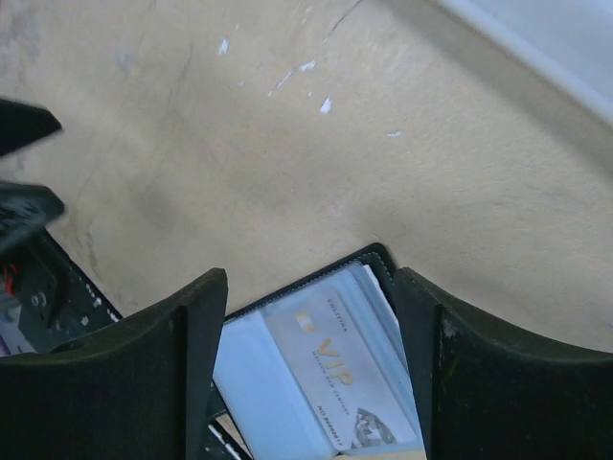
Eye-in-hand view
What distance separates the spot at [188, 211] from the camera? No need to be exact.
24 cm
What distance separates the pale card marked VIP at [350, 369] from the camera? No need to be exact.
19 cm
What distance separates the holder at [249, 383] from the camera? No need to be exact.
24 cm
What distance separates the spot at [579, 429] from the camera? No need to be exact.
5 cm
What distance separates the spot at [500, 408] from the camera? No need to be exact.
7 cm
